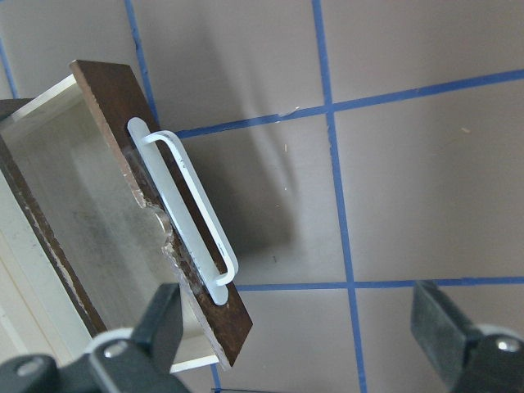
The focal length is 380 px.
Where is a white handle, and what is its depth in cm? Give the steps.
Location: (215, 282)
Edges: (153, 133), (225, 283)
Size in the image = √((225 - 153)² + (283 - 133)²) = 166 px
Physical size ≈ 16.0 cm
Depth = focal length · physical size / size in the image = 380 · 16.0 / 166 = 36.6 cm
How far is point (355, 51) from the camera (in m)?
0.427
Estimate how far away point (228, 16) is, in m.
0.455
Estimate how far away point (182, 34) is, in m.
0.477
